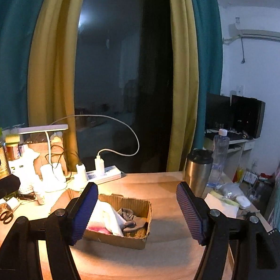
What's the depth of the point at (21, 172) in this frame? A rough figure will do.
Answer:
Somewhere near 38 centimeters.
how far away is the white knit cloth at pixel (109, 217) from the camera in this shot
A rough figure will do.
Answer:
Its depth is about 31 centimeters.
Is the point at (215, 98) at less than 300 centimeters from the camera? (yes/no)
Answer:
yes
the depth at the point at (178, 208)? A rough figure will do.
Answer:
Approximately 41 centimeters.
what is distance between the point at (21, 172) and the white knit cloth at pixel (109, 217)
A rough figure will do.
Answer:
Looks like 36 centimeters.
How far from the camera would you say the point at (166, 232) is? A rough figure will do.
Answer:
That's 33 centimeters.
